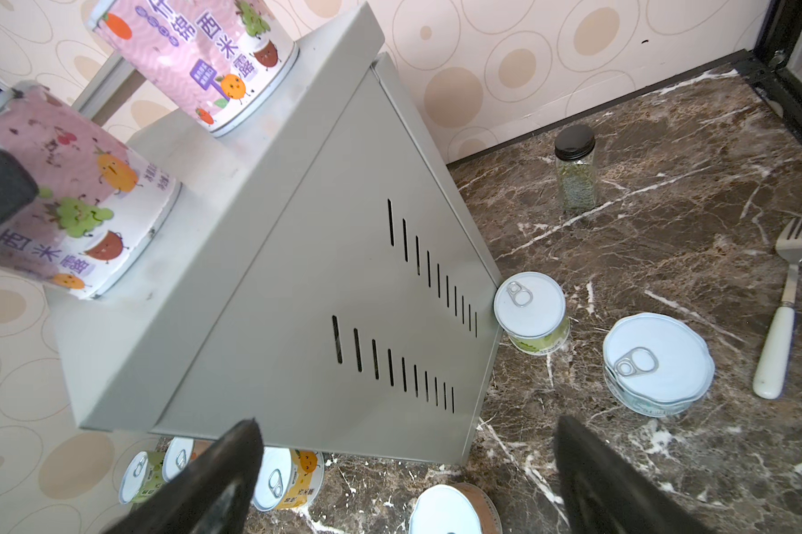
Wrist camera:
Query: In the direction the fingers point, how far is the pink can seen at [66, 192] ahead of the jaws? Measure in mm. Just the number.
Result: 62
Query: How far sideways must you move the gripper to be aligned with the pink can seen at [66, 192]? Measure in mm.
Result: 138 left
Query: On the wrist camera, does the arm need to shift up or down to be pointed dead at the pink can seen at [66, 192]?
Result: up
